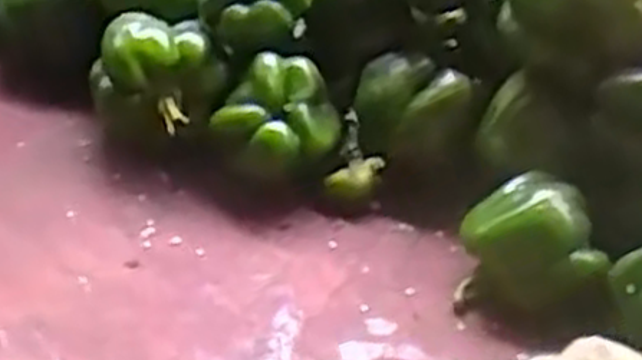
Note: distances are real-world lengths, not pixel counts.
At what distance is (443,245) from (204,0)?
0.738 ft

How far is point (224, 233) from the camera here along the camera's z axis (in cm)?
67.0

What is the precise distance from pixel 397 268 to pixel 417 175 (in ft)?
0.233

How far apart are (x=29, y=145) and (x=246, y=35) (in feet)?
0.544

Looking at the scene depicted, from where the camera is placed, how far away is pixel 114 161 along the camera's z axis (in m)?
0.713

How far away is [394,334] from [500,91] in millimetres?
174

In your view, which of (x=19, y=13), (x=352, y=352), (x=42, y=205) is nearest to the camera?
(x=352, y=352)

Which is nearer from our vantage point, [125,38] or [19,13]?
[125,38]

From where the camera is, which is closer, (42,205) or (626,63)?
(626,63)

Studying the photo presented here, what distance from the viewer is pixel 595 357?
0.458 m

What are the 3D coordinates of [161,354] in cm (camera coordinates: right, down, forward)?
(-8.4, 9.2, 57.8)

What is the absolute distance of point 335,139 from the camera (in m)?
0.698

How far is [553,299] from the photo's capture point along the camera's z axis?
60.5 centimetres

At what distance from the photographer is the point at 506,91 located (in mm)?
681

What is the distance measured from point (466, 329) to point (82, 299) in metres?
0.215

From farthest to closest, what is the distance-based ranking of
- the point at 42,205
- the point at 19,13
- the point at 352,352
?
the point at 19,13
the point at 42,205
the point at 352,352

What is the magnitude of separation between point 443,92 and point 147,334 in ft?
0.798

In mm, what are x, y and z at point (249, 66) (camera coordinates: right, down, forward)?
(-46, -72, 705)

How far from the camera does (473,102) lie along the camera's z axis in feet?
2.258

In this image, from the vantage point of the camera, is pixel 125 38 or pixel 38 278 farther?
pixel 125 38

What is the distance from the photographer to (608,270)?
0.597 metres

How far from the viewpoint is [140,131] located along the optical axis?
2.299 ft

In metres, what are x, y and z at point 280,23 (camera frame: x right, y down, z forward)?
(-0.026, -0.103, 0.727)
